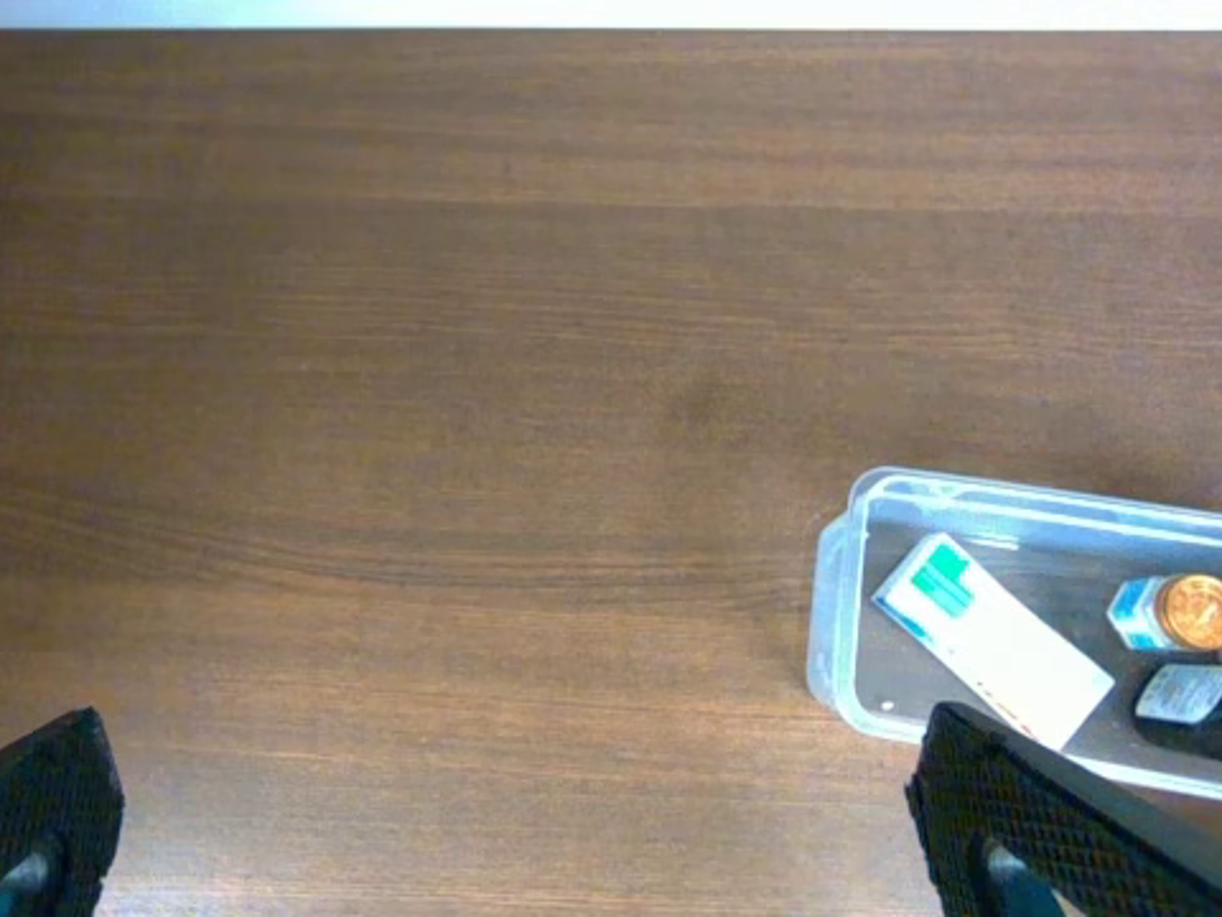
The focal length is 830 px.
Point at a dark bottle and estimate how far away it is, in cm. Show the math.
Location: (1197, 709)
Edge pixels: (1205, 666), (1205, 755)
Apparent size = 755 - 666 = 89 px
True size ≈ 4.5 cm
Distance from the camera = focal length * true size / apparent size = 830 * 4.5 / 89 = 42.0 cm
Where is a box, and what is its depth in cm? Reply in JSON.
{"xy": [1062, 543], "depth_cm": 47.8}
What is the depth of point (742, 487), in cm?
52.3
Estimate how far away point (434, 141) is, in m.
0.599
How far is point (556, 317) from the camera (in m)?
0.559
